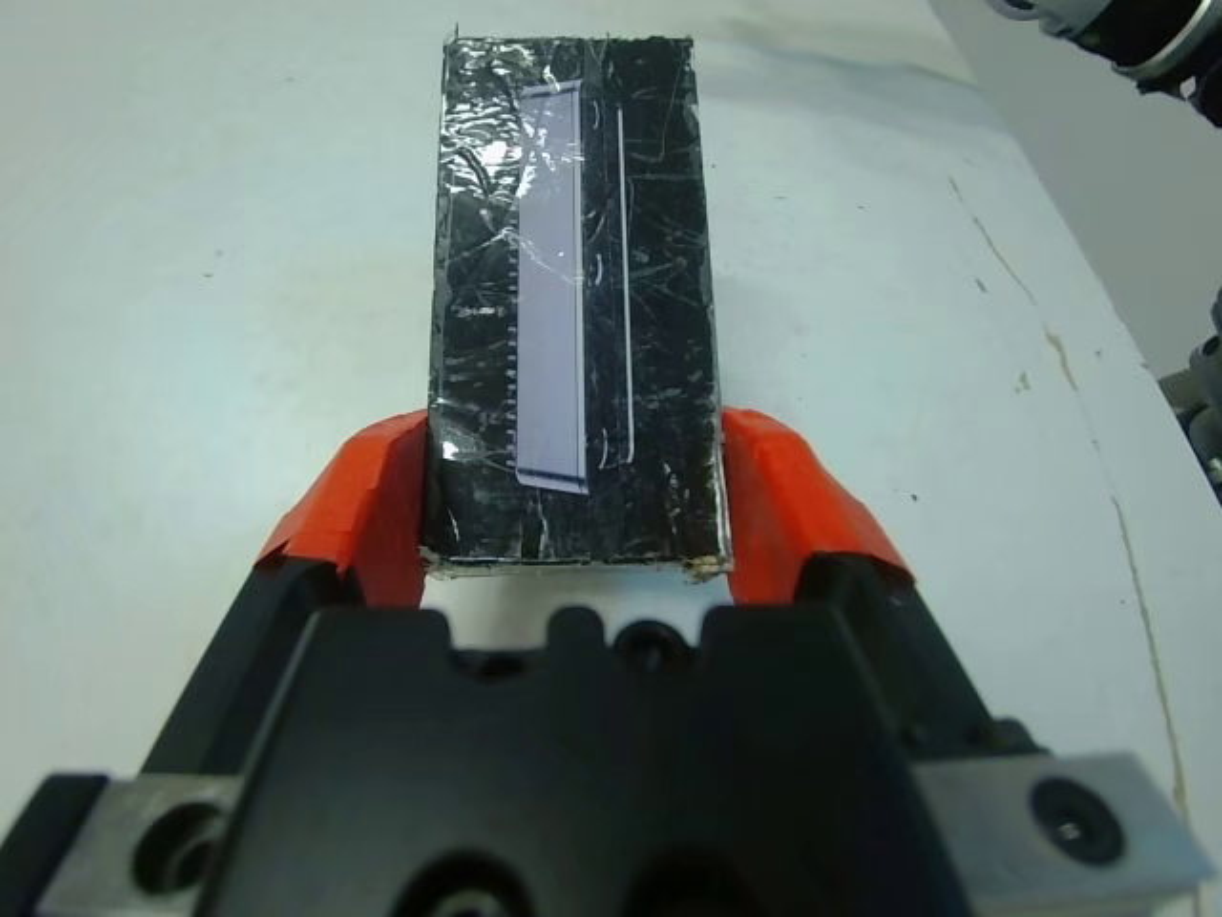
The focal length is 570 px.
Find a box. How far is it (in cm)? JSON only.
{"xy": [575, 402], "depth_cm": 11.4}
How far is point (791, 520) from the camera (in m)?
0.087
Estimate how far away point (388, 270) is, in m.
0.184
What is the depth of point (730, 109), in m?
0.266
